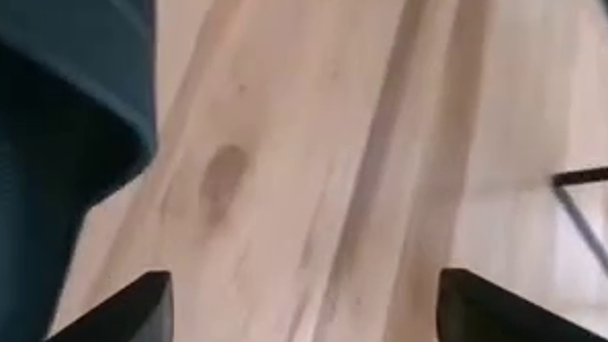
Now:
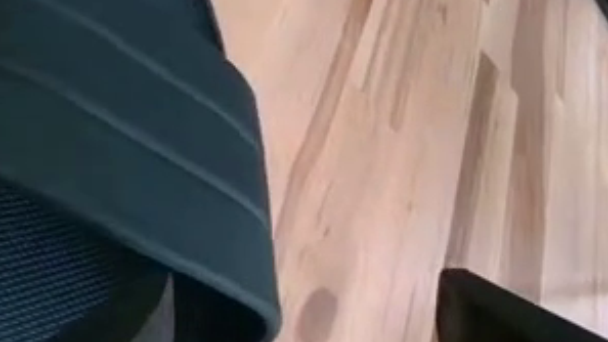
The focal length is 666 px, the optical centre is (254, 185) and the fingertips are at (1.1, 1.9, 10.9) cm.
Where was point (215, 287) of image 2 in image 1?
[89, 93]
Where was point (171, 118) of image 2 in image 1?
out of view
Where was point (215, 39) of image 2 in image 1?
out of view
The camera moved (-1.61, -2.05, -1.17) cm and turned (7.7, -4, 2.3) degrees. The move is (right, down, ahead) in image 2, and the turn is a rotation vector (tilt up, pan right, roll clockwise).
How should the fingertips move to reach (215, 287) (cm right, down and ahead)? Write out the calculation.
In image 1: (89, 93)
Lens distortion: small
With the camera's turn undone = (89, 93) rotated by (-7.7, 4, -2.3) degrees = (137, 189)
Parallax in y = 189 - 287 = -98 px
Pixels from centre = 189 - 185 = 4 px
Depth = (focal length * move down - pixels from centre * move ahead) / parallax = (666 * (-2.05) - 4 * (-1.17)) / (-98) = (-1365.3 - (-4.68)) / (-98) = -1360.62 / (-98) = 13.9 cm
Right of the camera = (x - centre x) * depth / focal length = (215 - 254) * 13.9 / 666 = -0.8 cm
Down from the camera = (y - centre y) * depth / focal length = (287 - 185) * 13.9 / 666 = 2.1 cm
From the fingertips = (right, down, depth) - fingertips = (-0.8, 2.1, 13.9) - (1.1, 1.9, 10.9) = (-1.9, 0.2, 3.0) cm
Between the fingers? no
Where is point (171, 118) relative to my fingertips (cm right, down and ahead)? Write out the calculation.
In image 1: out of view, so can't triangulate
Depth by eye: about 14.3 cm
Right of the camera = (x - centre x) * depth / focal length = (171 - 254) * 14.3 / 666 = -1.8 cm
Down from the camera = (y - centre y) * depth / focal length = (118 - 185) * 14.3 / 666 = -1.4 cm
From the fingertips = (right, down, depth) - fingertips = (-1.8, -1.4, 14.3) - (1.1, 1.9, 10.9) = (-2.9, -3.3, 3.4) cm
Between the fingers? no
